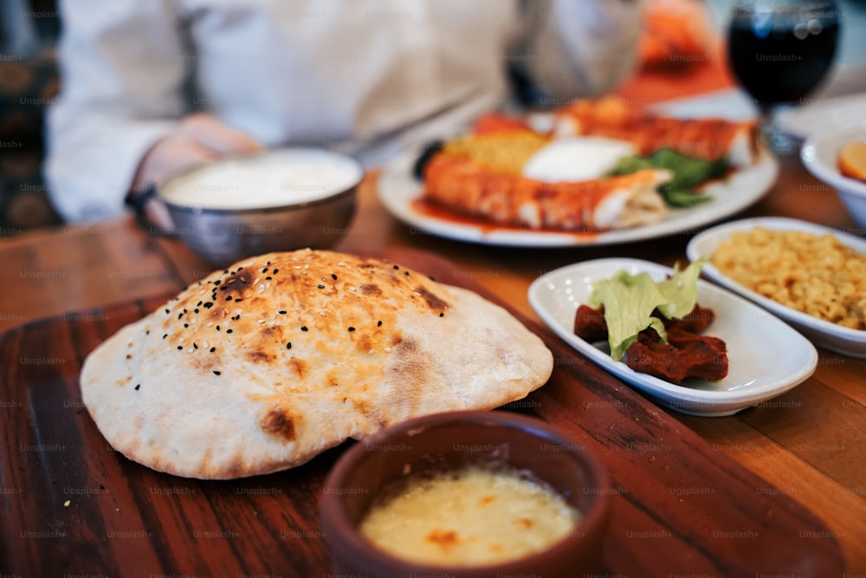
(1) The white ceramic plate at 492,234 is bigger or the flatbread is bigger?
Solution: The white ceramic plate
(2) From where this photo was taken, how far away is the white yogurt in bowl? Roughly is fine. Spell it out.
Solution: Sixty-nine centimetres
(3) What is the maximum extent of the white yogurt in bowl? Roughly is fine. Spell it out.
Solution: Fourteen centimetres
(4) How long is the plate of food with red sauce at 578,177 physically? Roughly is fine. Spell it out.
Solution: Thirty centimetres
